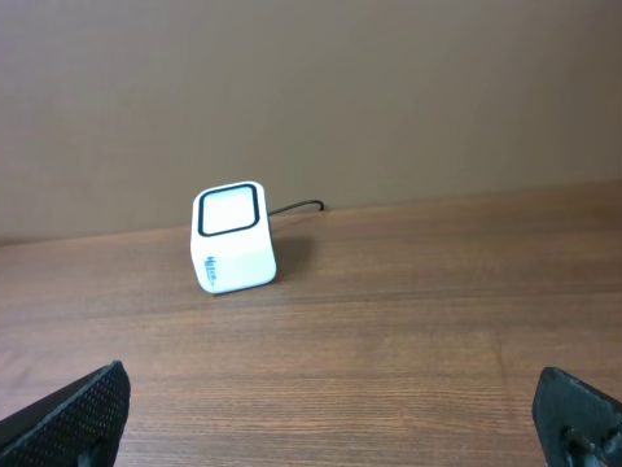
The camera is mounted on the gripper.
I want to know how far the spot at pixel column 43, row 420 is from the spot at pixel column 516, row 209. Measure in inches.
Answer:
22.1 inches
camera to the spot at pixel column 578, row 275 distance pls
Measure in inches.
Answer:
15.4 inches
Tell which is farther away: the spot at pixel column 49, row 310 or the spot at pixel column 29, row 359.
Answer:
The spot at pixel column 49, row 310
